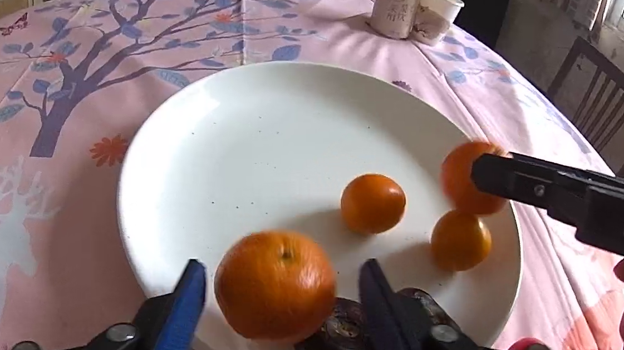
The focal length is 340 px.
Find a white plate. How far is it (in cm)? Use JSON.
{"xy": [260, 146], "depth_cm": 24.6}
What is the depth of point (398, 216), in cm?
18.9
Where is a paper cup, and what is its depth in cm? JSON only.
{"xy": [436, 9], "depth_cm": 42.5}
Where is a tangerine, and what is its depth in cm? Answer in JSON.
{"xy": [461, 239], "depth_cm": 17.5}
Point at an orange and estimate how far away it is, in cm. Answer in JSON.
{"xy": [275, 279], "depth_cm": 9.8}
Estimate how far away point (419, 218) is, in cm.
22.5
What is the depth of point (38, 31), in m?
0.37
